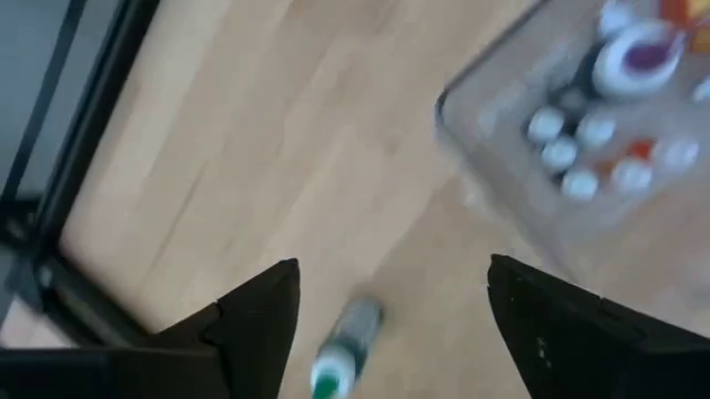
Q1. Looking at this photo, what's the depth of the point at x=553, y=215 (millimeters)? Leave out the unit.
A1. 265

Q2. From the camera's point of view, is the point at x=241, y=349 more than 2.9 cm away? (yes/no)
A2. Yes.

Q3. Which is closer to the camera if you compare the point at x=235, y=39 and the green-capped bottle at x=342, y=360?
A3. green-capped bottle at x=342, y=360

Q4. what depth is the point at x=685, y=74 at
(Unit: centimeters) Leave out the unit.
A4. 23.0

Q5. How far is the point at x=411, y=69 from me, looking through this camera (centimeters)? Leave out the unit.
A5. 27.5

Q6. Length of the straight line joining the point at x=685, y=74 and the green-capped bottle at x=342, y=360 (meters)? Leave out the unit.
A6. 0.289

